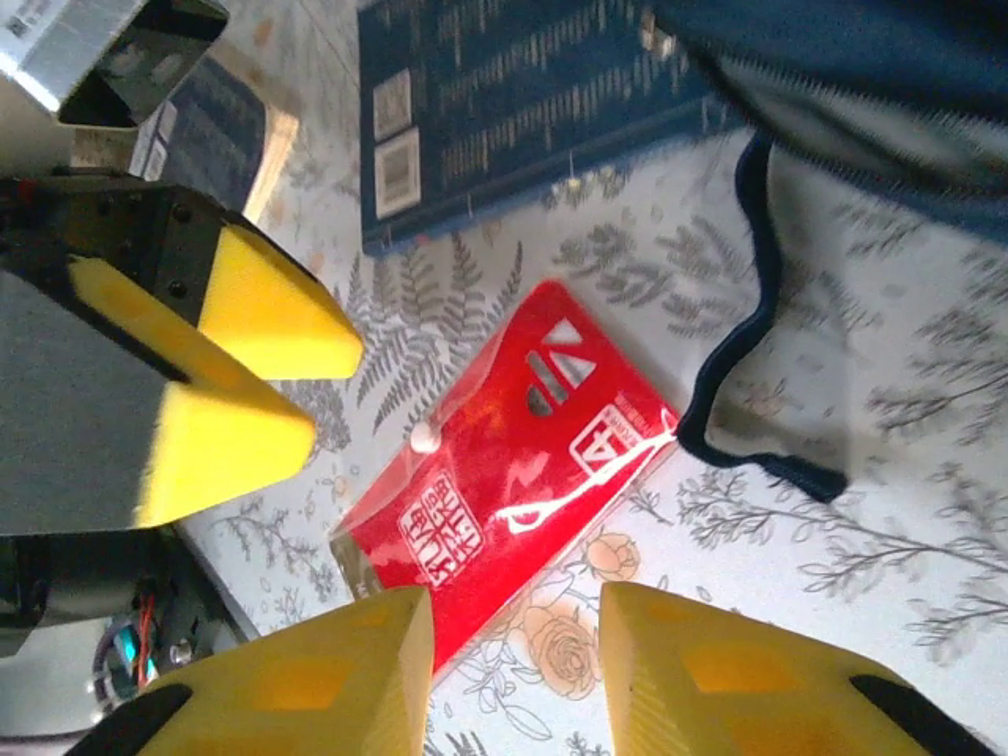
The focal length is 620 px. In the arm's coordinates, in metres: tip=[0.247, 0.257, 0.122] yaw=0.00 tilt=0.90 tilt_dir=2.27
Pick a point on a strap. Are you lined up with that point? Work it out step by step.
Strap: at (824, 484)
Going straight down, the gripper lands at: (749, 556)
Gap right in the picture ≈ 0.023 m
Gap up in the picture ≈ 0.020 m
Picture right, in the arm's axes = (cos(yaw), sin(yaw)) = (cos(0.00), sin(0.00)) = (1.000, 0.000)
Picture up, in the arm's axes = (-sin(yaw), cos(yaw)) = (0.000, 1.000)
Move = gap right * picture right + gap up * picture up = 0.023 * (1.000, 0.000) + 0.020 * (0.000, 1.000) = (0.023, 0.020) m
New position = tip + move = (0.247, 0.257) + (0.023, 0.020) = (0.270, 0.277) m
Length of the move = sqrt(0.023^2 + 0.020^2) = 0.030 m
Lined up (within 0.02 m)? 0.030 >= 0.02, so no
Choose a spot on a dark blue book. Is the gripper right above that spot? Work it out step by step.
Dark blue book: at (495, 101)
Going straight down, the gripper lands at: (749, 556)
Gap right in the picture ≈ -0.081 m
Gap up in the picture ≈ 0.177 m
Picture right, in the arm's axes = (cos(yaw), sin(yaw)) = (cos(0.00), sin(0.00)) = (1.000, 0.000)
Picture up, in the arm's axes = (-sin(yaw), cos(yaw)) = (0.000, 1.000)
Move = gap right * picture right + gap up * picture up = -0.081 * (1.000, 0.000) + 0.177 * (0.000, 1.000) = (-0.081, 0.177) m
New position = tip + move = (0.247, 0.257) + (-0.081, 0.177) = (0.166, 0.434) m
Length of the move = sqrt((-0.081)^2 + 0.177^2) = 0.195 m
Lined up (within 0.02 m)? 0.195 >= 0.02, so no
